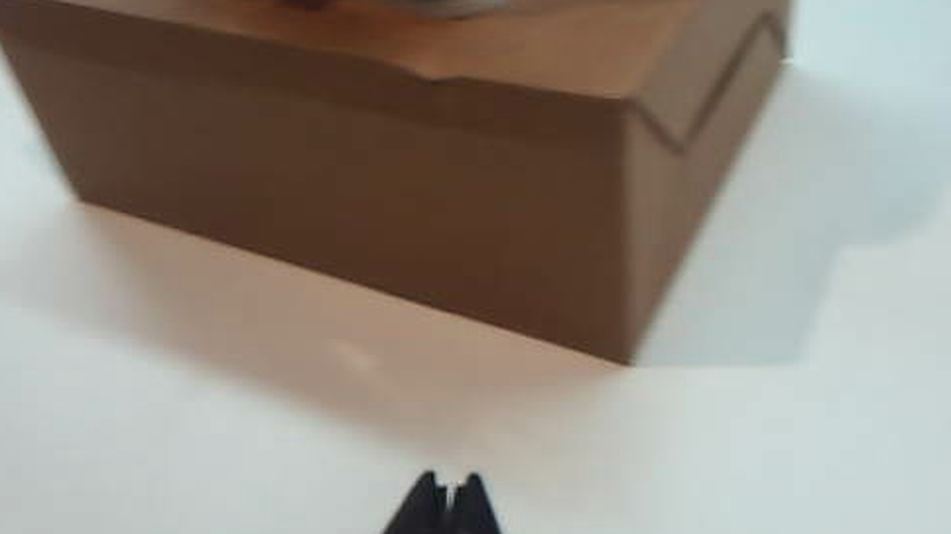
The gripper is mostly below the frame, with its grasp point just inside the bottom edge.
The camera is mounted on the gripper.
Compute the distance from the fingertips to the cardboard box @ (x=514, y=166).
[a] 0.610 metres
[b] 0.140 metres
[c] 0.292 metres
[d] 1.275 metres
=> b
